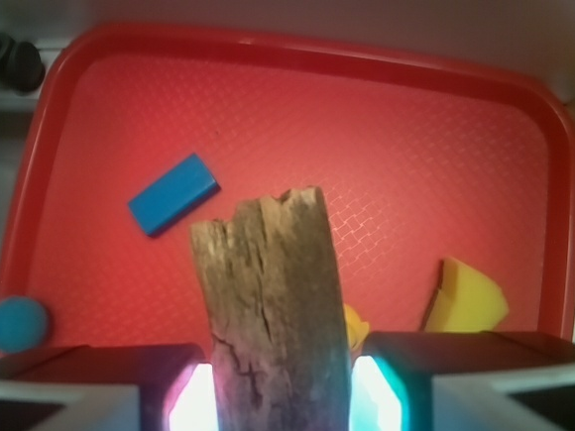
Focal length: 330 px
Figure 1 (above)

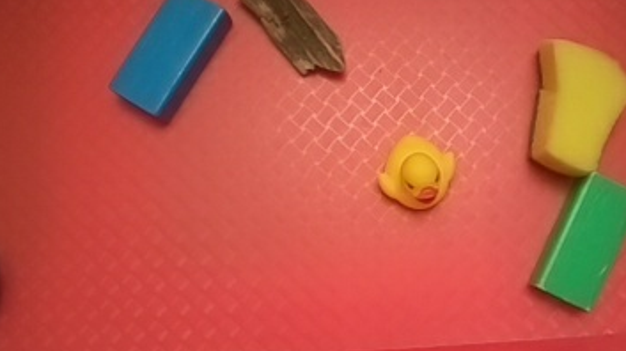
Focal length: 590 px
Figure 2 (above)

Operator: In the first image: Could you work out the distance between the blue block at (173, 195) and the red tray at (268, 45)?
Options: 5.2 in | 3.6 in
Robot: 5.2 in
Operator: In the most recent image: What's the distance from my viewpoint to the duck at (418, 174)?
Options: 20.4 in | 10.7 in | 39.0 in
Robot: 10.7 in
